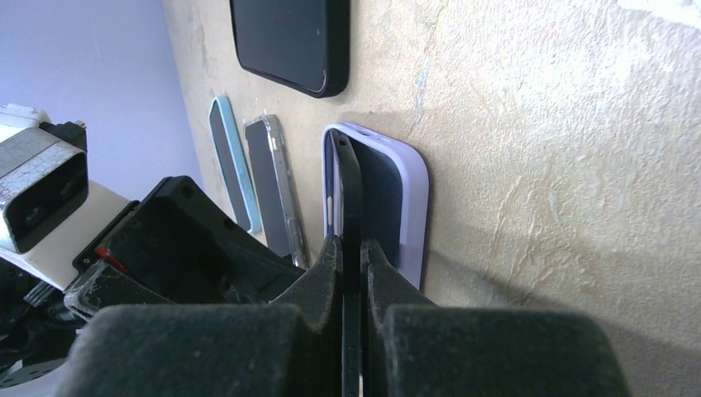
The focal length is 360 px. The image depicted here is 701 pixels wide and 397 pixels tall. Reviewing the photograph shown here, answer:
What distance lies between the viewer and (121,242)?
0.185 metres

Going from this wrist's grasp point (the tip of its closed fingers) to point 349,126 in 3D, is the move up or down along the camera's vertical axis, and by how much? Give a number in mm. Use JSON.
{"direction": "up", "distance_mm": 52}

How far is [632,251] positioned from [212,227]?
203 millimetres

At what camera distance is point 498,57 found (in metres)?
0.103

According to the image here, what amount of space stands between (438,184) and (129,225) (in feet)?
0.539

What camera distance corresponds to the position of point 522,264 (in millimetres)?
113

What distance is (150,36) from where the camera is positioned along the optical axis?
0.655m

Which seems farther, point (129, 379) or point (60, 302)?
point (60, 302)

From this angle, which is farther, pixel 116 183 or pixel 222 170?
pixel 116 183

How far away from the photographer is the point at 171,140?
2.312ft

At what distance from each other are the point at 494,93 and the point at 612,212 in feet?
0.150

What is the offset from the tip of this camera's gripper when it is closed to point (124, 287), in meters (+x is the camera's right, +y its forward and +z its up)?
(-0.110, 0.021, -0.025)

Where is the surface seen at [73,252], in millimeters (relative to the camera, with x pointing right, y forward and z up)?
(-141, 177, -24)

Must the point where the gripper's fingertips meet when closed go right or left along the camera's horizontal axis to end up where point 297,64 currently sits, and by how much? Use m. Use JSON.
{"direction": "left", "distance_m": 0.030}

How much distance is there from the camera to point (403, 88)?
14.0 centimetres

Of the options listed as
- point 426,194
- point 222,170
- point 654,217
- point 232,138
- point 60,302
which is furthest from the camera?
point 222,170

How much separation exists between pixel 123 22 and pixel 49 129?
24.37 inches

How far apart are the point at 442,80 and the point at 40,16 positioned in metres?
0.756

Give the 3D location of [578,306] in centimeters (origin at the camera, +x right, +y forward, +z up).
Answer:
(6.2, 10.0, -2.9)

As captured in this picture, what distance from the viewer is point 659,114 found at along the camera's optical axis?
0.245 ft

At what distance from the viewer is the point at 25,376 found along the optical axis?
0.807ft

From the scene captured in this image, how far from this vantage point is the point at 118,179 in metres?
0.673

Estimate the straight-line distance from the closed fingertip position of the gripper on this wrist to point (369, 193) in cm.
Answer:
2.4

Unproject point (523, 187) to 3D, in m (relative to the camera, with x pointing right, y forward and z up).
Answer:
(0.049, 0.106, 0.005)

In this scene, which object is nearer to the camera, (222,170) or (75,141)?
(75,141)

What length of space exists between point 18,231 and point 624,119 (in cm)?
21.7

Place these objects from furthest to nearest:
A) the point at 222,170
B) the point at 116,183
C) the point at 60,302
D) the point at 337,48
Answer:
the point at 116,183, the point at 222,170, the point at 60,302, the point at 337,48
